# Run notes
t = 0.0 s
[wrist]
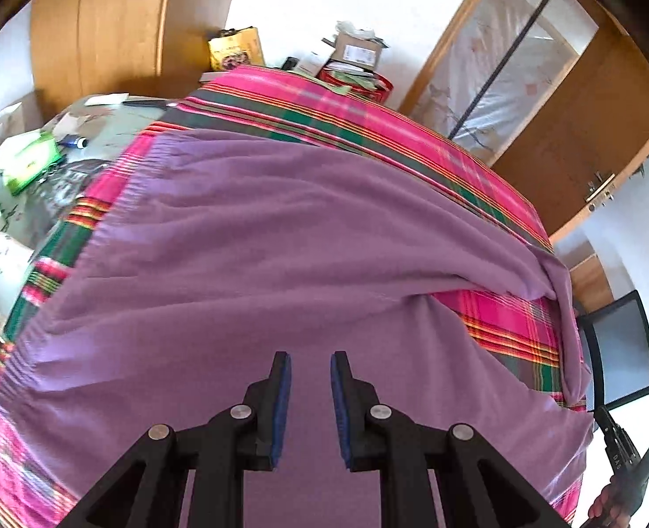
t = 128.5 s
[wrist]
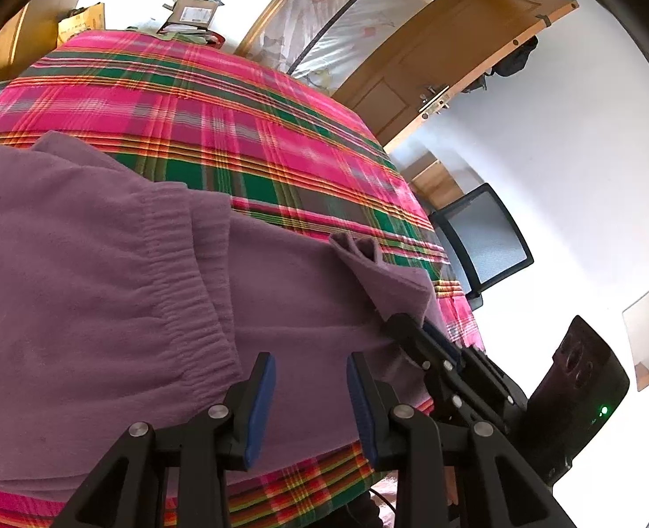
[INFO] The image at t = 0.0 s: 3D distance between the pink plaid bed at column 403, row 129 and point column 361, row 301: 14.9 inches
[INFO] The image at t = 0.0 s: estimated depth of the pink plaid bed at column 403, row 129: 16.8 inches
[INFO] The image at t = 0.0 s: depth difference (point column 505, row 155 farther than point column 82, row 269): 51.5 inches
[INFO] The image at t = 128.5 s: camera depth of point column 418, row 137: 56.0 inches
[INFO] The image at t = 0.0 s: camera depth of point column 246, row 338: 5.9 inches
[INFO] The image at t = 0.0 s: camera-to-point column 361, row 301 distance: 7.3 inches
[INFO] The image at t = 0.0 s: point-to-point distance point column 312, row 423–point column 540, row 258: 17.0 inches
